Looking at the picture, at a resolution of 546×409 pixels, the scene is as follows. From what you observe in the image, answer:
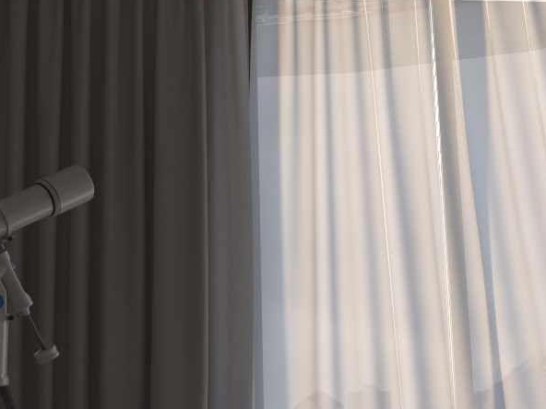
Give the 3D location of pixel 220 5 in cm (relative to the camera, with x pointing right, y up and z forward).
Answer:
(-20, 76, 317)

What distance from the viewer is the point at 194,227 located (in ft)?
9.53

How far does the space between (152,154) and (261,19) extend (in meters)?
0.69

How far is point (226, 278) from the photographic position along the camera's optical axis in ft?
9.51

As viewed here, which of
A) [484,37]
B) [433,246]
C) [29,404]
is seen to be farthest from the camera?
[484,37]

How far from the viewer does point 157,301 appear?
281cm

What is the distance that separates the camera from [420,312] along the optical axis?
9.79ft

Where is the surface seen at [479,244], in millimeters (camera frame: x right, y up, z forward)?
(784, -153, 3055)

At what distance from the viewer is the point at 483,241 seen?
10.3 feet

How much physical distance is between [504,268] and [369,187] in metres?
0.61

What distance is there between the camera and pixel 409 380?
300 centimetres

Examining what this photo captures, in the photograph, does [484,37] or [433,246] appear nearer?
[433,246]

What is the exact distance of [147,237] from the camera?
298 centimetres

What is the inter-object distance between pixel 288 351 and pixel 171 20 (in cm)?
134

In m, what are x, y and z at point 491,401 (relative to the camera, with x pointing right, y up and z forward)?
(0.80, -0.72, 2.91)

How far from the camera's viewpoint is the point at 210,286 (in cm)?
296

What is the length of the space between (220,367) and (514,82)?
1.63m

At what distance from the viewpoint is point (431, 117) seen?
3.24m

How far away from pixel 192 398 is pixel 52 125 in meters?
1.11

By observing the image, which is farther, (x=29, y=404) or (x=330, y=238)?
(x=330, y=238)

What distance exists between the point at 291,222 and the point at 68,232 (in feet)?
2.68

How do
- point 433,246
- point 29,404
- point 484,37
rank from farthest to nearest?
point 484,37
point 433,246
point 29,404
